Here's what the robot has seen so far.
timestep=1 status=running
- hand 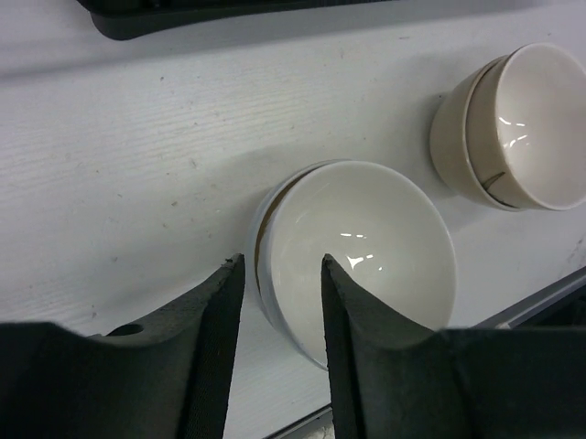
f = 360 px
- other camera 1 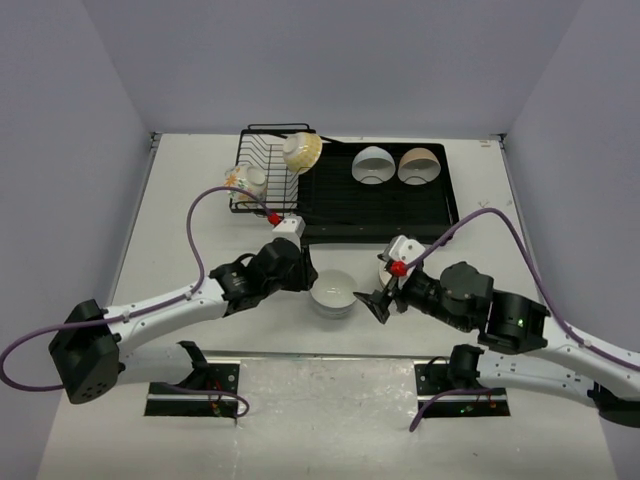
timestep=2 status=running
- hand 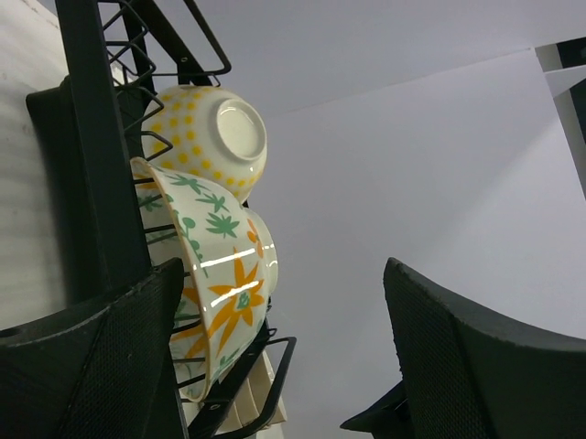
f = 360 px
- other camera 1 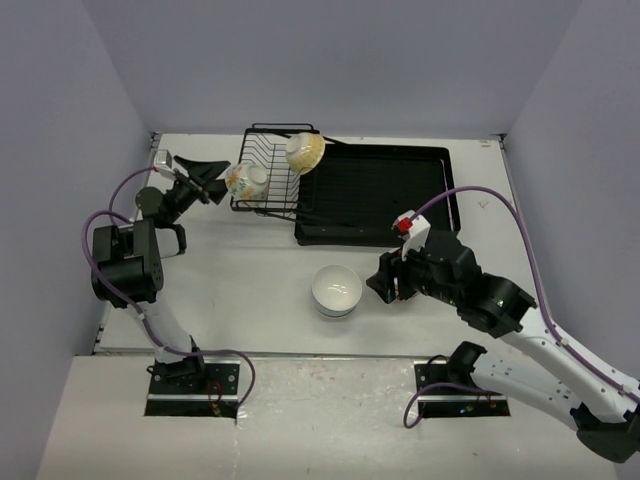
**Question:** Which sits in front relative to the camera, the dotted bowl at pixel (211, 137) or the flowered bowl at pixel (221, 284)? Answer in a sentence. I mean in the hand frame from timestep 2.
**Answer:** I'd say the flowered bowl.

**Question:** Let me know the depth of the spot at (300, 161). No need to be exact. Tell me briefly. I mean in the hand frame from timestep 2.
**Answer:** 984mm.

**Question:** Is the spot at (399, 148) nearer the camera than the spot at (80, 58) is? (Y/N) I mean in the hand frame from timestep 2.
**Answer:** N.

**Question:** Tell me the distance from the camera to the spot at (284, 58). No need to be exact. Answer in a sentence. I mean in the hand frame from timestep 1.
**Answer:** Its depth is about 258mm.

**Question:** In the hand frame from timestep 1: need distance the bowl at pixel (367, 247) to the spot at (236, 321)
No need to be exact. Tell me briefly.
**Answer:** About 129mm.

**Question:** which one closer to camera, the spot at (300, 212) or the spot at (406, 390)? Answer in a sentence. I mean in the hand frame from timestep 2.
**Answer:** It's the spot at (406, 390).

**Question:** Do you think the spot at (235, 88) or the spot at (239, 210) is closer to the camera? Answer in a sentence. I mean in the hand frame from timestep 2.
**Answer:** The closer one is the spot at (239, 210).

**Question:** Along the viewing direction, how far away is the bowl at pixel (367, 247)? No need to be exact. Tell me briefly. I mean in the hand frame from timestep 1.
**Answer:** Roughly 237mm.

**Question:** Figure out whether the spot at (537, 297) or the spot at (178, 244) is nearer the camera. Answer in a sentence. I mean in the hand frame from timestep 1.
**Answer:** The spot at (178, 244) sits closer.

